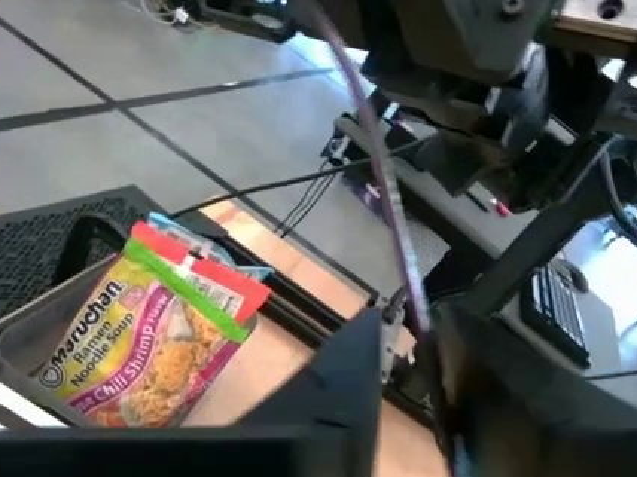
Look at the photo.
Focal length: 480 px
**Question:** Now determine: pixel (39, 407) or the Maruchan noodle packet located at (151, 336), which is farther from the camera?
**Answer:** When pixel (39, 407) and the Maruchan noodle packet located at (151, 336) are compared by camera distance, the farther is the Maruchan noodle packet located at (151, 336).

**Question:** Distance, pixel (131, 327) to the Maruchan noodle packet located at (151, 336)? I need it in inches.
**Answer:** The segment joining pixel (131, 327) and the Maruchan noodle packet located at (151, 336) has a length of 0.6 inches.

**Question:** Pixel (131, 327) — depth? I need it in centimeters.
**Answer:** The distance from the camera to pixel (131, 327) is 38.4 centimeters.

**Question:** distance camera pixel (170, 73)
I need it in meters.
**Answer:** Pixel (170, 73) appears at a camera distance of 3.197 meters.

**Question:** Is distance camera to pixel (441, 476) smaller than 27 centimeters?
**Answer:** no

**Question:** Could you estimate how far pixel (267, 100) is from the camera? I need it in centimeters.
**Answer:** The distance from the camera to pixel (267, 100) is 376.3 centimeters.

